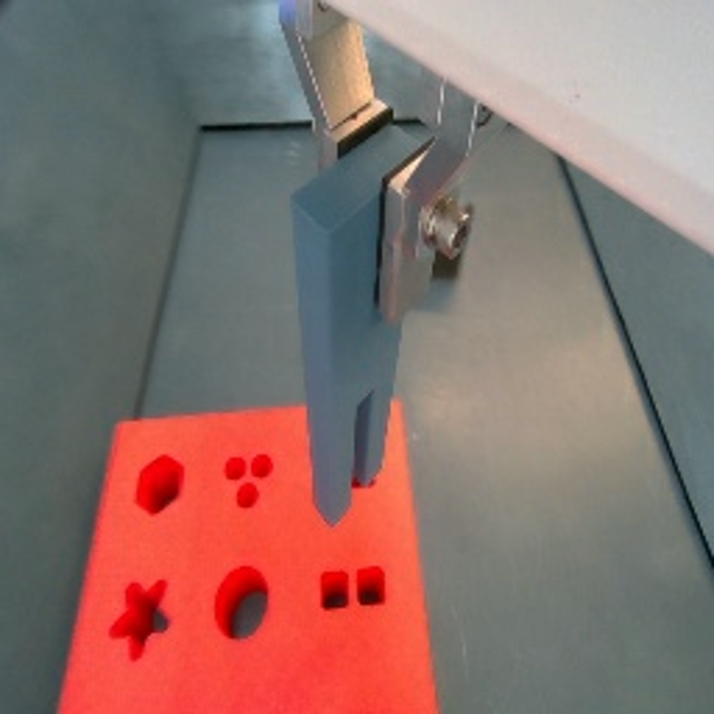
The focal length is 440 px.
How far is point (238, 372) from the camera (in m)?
0.434
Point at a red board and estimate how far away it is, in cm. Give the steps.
Position in the image: (204, 514)
Edges: (90, 559), (416, 559)
Size in the image = 416 - 90 = 326 px
Actual size ~ 22.8 cm
Distance from the camera = focal length * actual size / size in the image = 440 * 22.8 / 326 = 30.8 cm
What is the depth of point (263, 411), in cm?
35.7
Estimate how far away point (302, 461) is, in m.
0.338
